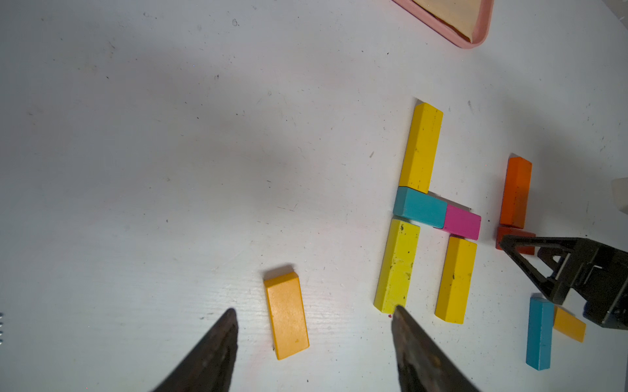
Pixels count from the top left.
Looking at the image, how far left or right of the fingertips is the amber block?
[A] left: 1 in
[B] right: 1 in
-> A
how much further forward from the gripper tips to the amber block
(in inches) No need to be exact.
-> 2 in
